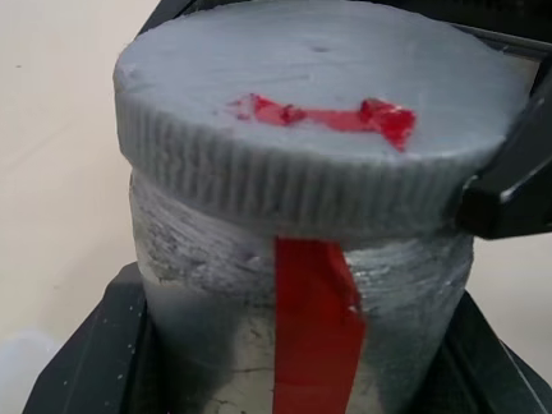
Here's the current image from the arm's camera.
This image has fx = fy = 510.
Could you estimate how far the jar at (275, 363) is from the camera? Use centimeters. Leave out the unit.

5.9

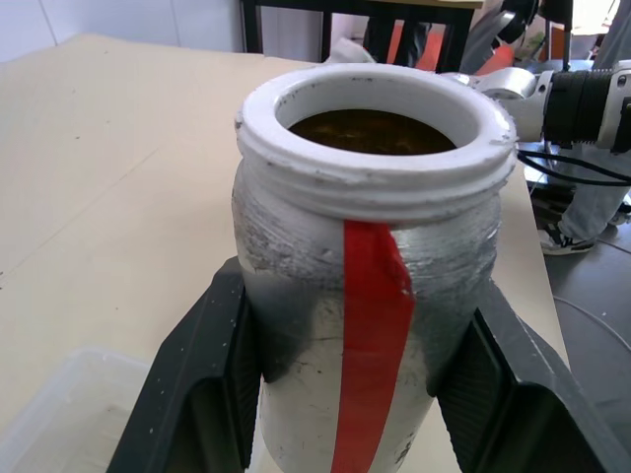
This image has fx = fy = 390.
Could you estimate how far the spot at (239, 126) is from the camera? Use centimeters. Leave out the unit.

6.0

